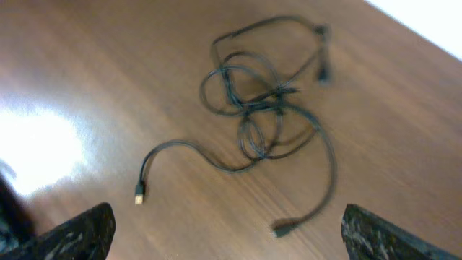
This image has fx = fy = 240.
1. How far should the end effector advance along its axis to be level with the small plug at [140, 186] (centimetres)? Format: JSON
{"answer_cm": 25.4}
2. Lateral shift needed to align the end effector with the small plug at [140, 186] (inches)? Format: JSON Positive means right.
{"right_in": -6.1}
